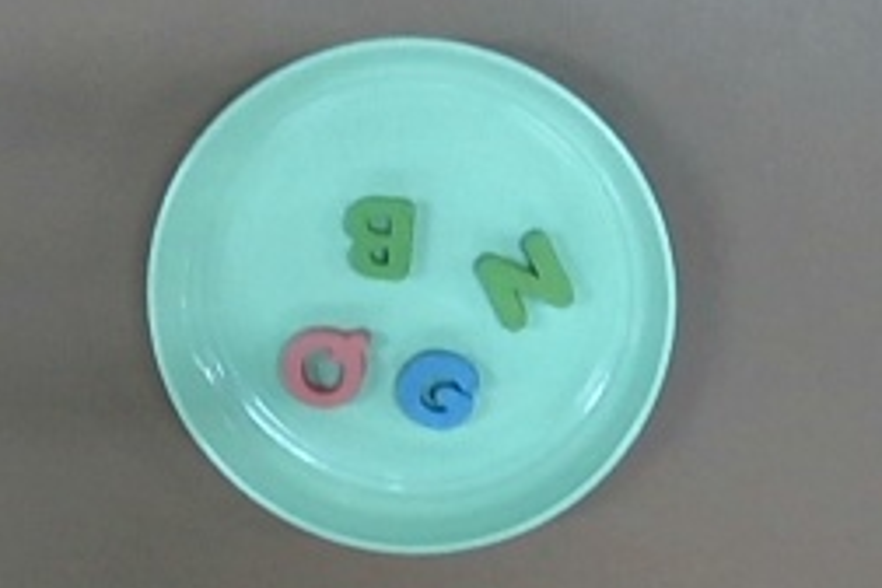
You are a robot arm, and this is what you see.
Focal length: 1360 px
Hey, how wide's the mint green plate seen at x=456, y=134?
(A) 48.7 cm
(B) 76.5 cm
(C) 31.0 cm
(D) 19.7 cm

D

